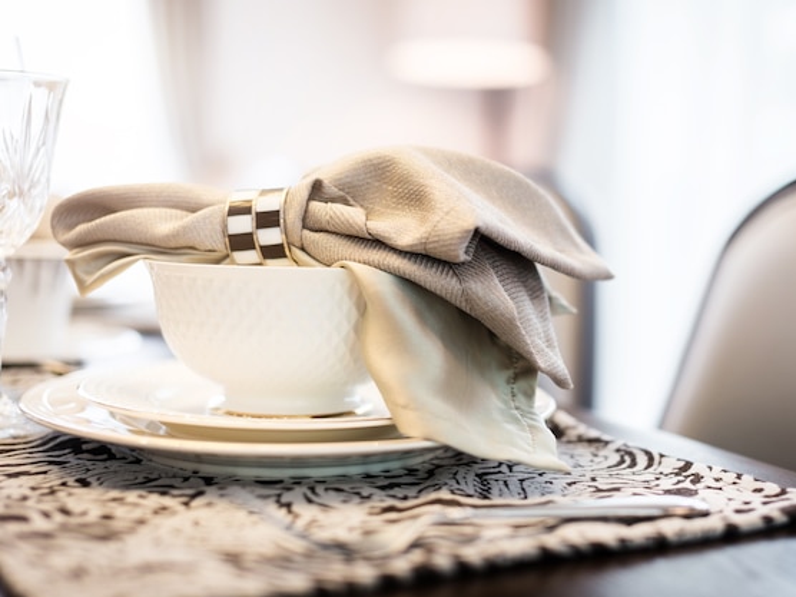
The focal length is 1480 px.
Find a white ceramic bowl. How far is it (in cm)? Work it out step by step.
Position in the image: (267, 332)
Edges: (155, 292), (367, 372)
Span in pixels = sqrt((367 - 155)**2 + (372 - 292)**2) = 227 px
Actual span ~ 11.4 cm
Distance = focal length * actual span / span in pixels = 1480 * 11.4 / 227 = 74.3 cm
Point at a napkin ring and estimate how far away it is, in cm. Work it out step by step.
Position in the image: (258, 228)
Edges: (252, 191), (262, 264)
Span in pixels = sqrt((262 - 252)**2 + (264 - 191)**2) = 74 px
Actual span ~ 3.7 cm
Distance = focal length * actual span / span in pixels = 1480 * 3.7 / 74 = 74.0 cm
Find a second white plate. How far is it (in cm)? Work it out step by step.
Position in the image: (206, 413)
Edges: (78, 387), (392, 433)
Span in pixels = sqrt((392 - 78)**2 + (433 - 387)**2) = 317 px
Actual span ~ 17.1 cm
Distance = focal length * actual span / span in pixels = 1480 * 17.1 / 317 = 79.8 cm
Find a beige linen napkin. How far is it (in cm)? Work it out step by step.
Position in the image: (401, 271)
Edges: (62, 202), (551, 327)
Span in pixels = sqrt((551 - 62)**2 + (327 - 202)**2) = 505 px
Actual span ~ 25.1 cm
Distance = focal length * actual span / span in pixels = 1480 * 25.1 / 505 = 73.6 cm
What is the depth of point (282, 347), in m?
0.736
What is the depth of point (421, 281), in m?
0.707
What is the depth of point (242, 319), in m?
0.731
